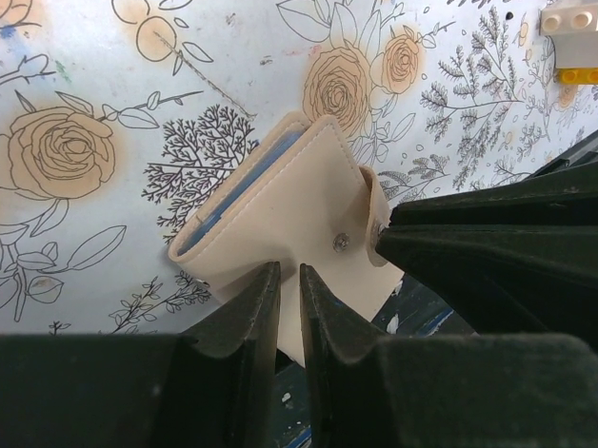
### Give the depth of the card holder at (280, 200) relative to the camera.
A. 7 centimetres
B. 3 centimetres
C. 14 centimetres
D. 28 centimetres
C

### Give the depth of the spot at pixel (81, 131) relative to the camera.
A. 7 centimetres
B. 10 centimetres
B

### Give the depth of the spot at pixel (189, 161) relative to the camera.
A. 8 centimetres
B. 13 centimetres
B

